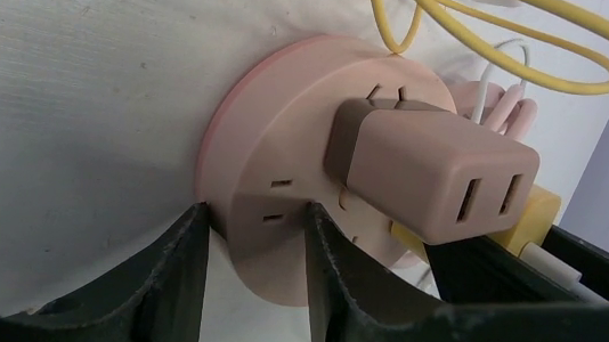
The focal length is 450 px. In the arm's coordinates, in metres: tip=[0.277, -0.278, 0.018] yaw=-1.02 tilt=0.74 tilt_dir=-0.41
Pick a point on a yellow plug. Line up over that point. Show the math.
Yellow plug: pixel (542, 206)
Where the gripper would land: (257, 210)
Gap right in the image ≈ 0.068 m
Gap up in the image ≈ 0.006 m
Image right, in the arm's axes = (cos(yaw), sin(yaw)) = (cos(-1.02), sin(-1.02)) = (0.523, -0.852)
Image up, in the arm's axes = (-sin(yaw), cos(yaw)) = (0.852, 0.523)
Move = gap right × image right + gap up × image up = 0.068 × (0.523, -0.852) + 0.006 × (0.852, 0.523) = (0.041, -0.055) m
Target = tip + move = (0.277, -0.278) + (0.041, -0.055) = (0.318, -0.333) m
Length of the move = √(0.041² + (-0.055)²) = 0.069 m
Lined up already (within 0.02 m)? 0.069 ≥ 0.02, so no
